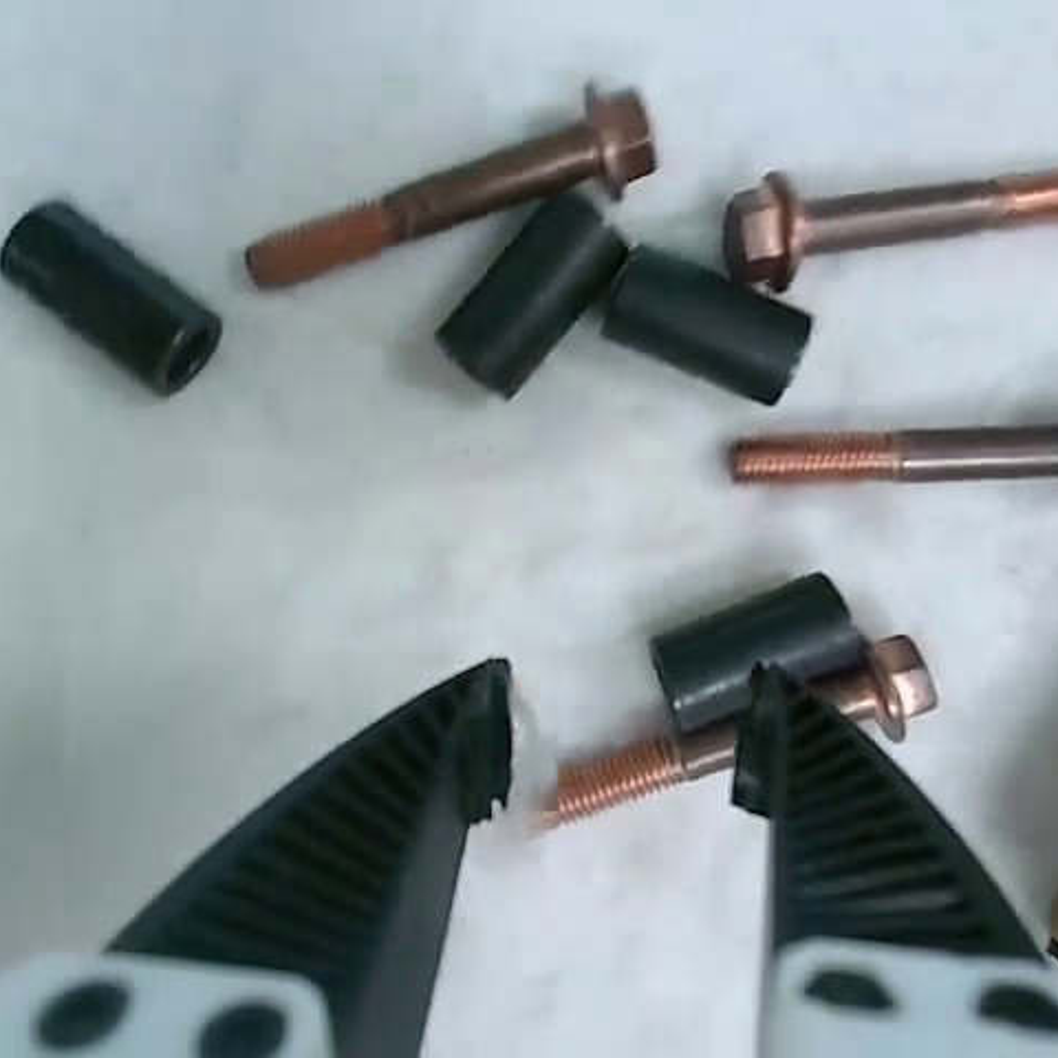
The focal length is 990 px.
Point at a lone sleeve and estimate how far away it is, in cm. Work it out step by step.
Location: (109, 298)
Endpoints: (80, 333), (138, 258)
Span in the image = sqrt((138 - 80)^2 + (333 - 258)^2) = 95 px
Physical span ≈ 1.6 cm
Distance = focal length * physical span / span in the image = 990 * 1.6 / 95 = 16.7 cm
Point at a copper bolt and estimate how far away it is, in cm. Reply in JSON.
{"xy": [613, 776], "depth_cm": 17.8}
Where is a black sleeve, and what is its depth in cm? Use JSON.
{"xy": [768, 640], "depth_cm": 16.8}
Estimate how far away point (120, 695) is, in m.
0.18
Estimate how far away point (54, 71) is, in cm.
17.6
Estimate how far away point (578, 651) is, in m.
0.18
